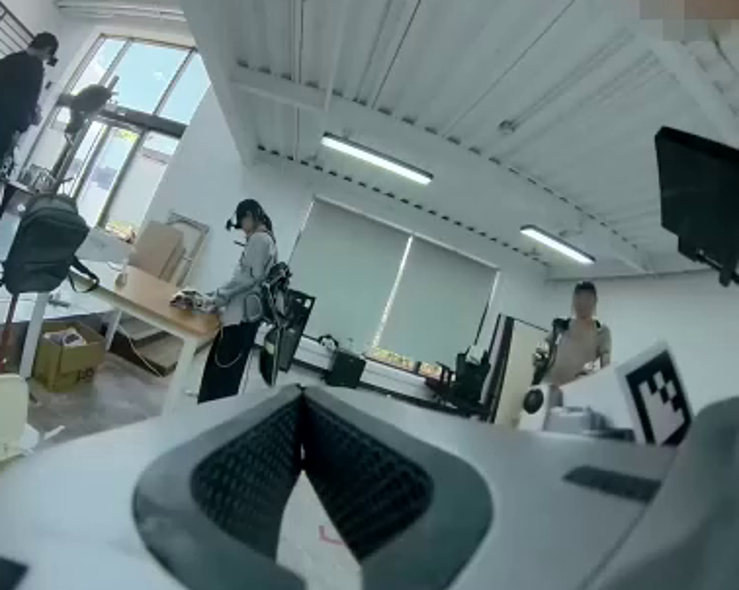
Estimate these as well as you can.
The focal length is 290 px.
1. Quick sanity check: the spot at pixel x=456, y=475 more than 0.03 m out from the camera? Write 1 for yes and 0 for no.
1
